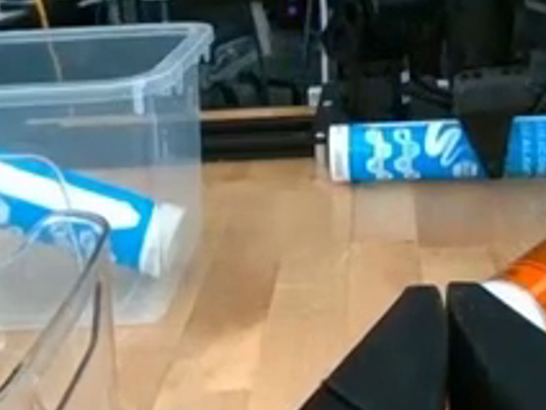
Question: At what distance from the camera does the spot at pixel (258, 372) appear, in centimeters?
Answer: 45.7 centimeters, roughly.

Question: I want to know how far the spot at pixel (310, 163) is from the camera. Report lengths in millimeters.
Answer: The spot at pixel (310, 163) sits about 777 millimeters away.

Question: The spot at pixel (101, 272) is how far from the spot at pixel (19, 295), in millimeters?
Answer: Roughly 64 millimeters.

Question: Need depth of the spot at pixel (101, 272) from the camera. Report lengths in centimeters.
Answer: 50.5 centimeters from the camera.

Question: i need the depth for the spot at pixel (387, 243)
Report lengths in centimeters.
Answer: The depth is 59.2 centimeters.

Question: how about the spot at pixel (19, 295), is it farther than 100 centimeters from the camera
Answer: no

